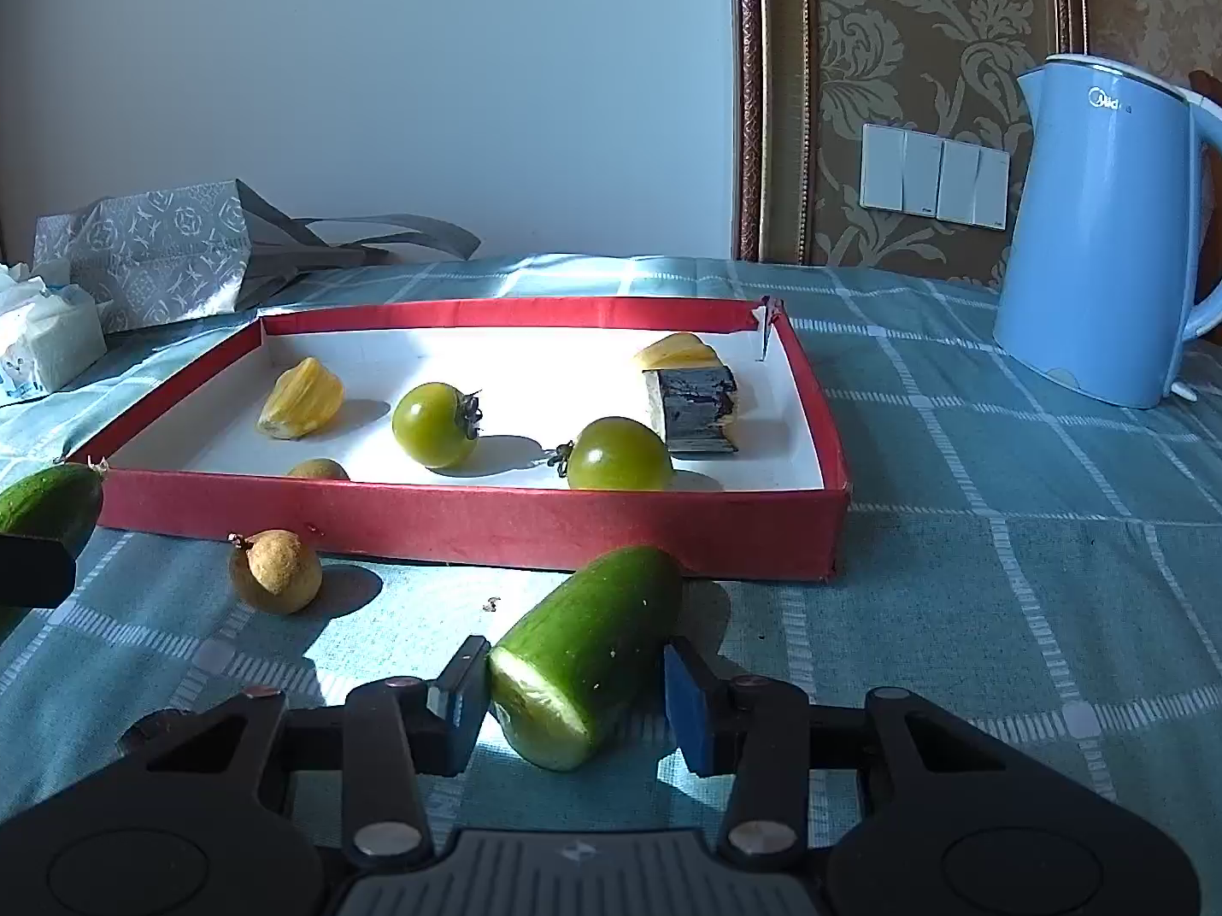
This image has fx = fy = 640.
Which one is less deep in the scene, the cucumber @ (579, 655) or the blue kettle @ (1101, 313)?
Of the cucumber @ (579, 655) and the blue kettle @ (1101, 313), the lower depth value goes to the cucumber.
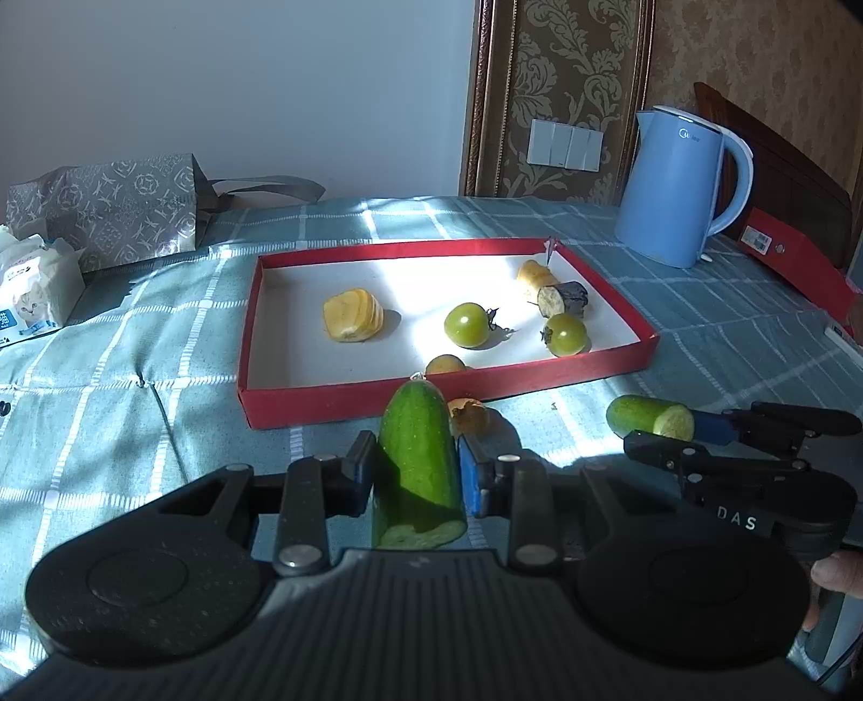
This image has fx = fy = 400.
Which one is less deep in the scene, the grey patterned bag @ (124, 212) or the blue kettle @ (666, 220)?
Of the grey patterned bag @ (124, 212) and the blue kettle @ (666, 220), the lower depth value goes to the grey patterned bag.
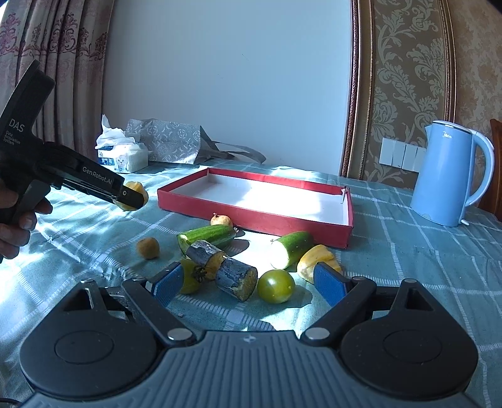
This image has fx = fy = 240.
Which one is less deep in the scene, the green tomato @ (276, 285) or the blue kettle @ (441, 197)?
Of the green tomato @ (276, 285) and the blue kettle @ (441, 197), the lower depth value goes to the green tomato.
